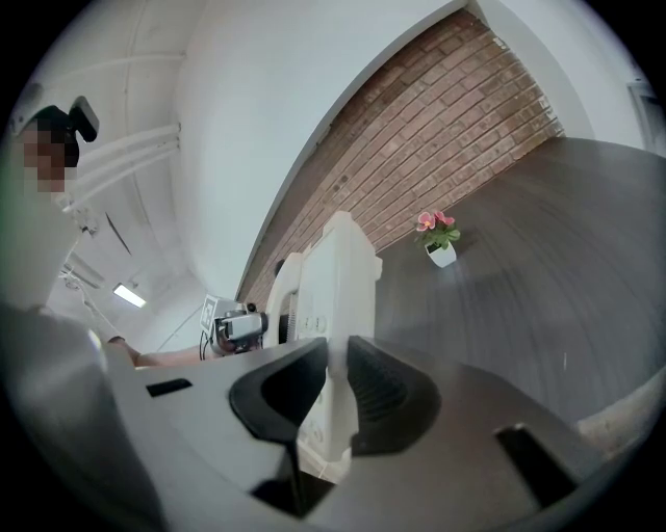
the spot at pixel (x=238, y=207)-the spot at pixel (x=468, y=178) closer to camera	spot at pixel (x=468, y=178)
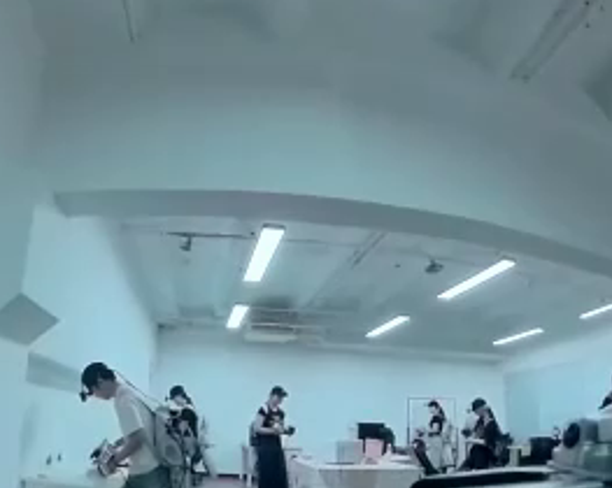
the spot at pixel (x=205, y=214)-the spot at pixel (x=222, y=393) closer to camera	spot at pixel (x=205, y=214)
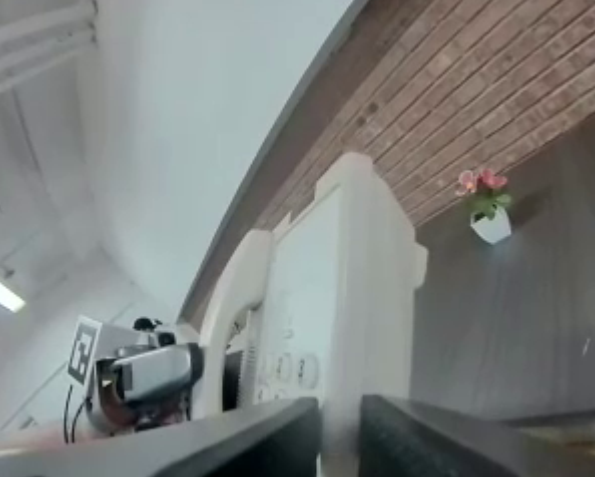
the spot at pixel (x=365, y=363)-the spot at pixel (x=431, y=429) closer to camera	spot at pixel (x=431, y=429)
